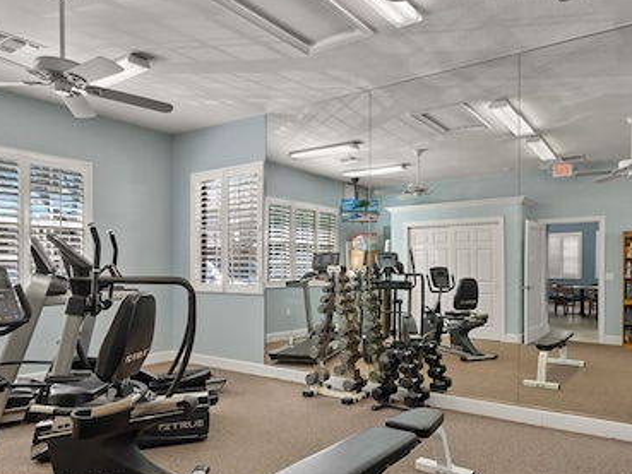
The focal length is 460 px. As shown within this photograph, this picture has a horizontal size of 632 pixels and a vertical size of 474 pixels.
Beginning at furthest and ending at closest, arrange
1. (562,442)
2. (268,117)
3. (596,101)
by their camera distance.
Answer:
(268,117) → (596,101) → (562,442)

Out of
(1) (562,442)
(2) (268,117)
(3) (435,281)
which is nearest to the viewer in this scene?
(1) (562,442)

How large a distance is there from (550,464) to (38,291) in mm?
3877

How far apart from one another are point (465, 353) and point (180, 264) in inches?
164

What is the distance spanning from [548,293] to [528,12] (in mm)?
2241

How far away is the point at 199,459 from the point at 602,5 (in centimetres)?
426

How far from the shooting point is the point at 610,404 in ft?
10.9

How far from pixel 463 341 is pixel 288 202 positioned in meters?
2.70

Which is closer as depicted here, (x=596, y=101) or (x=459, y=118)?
(x=596, y=101)

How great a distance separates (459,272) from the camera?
438 centimetres

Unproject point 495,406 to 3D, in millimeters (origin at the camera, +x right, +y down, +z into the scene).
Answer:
(1594, 1497, 3798)

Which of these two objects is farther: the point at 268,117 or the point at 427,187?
the point at 268,117

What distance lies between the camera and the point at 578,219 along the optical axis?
3696 millimetres

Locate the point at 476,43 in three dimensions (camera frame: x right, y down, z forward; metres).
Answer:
(1.35, -1.58, 3.88)

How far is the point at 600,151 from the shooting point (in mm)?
3721

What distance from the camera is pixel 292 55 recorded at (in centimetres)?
431

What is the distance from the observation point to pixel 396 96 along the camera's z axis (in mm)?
4873

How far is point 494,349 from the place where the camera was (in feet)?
13.8

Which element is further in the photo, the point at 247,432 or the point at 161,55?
the point at 161,55

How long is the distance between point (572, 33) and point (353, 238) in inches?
108

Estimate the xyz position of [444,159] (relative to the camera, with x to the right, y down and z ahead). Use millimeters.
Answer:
(1327, -768, 4686)

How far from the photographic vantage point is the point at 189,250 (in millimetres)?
6649

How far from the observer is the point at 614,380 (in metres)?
3.45
